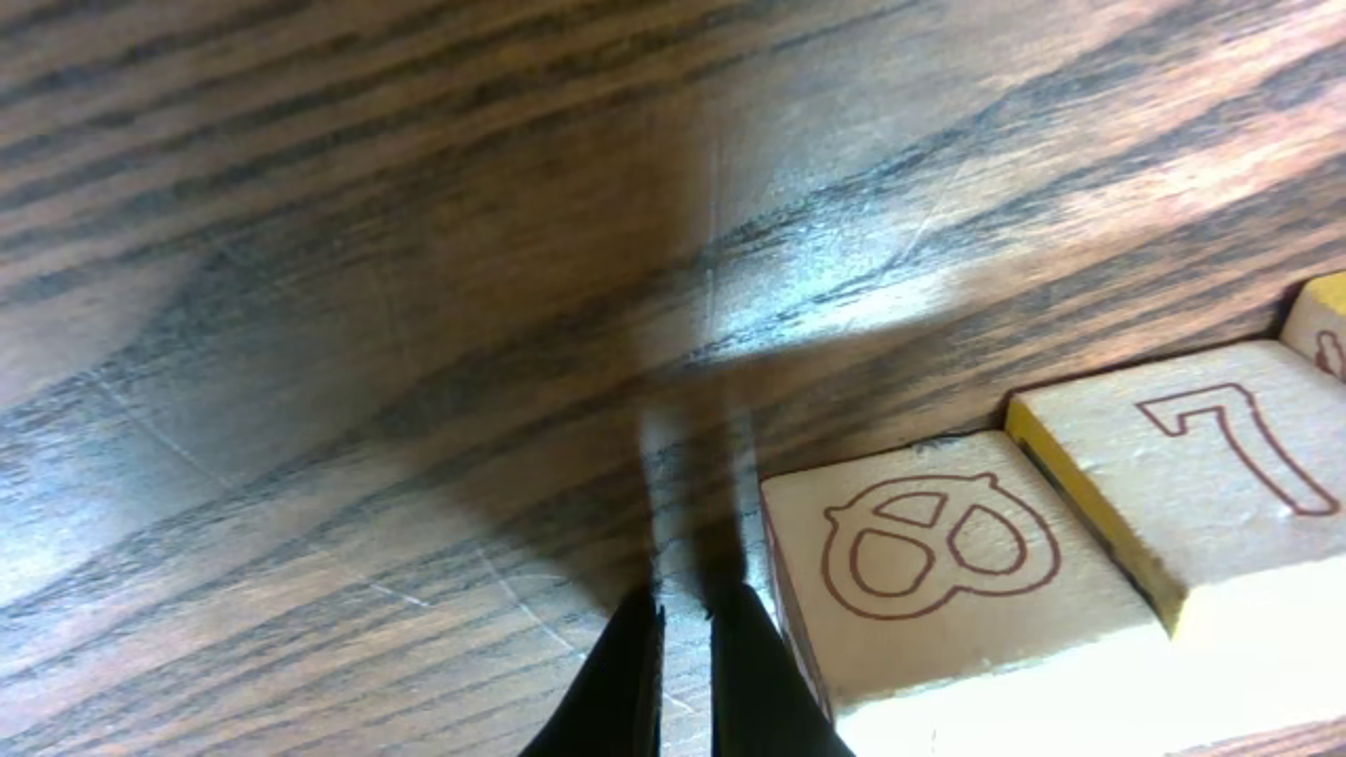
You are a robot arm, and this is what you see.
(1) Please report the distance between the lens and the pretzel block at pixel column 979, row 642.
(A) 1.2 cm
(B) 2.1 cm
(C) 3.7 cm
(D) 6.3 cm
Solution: D
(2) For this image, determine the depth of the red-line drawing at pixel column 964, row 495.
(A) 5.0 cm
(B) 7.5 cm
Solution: B
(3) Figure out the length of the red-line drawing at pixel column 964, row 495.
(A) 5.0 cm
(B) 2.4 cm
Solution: B
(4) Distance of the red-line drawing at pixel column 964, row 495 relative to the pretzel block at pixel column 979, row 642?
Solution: 1.7 cm
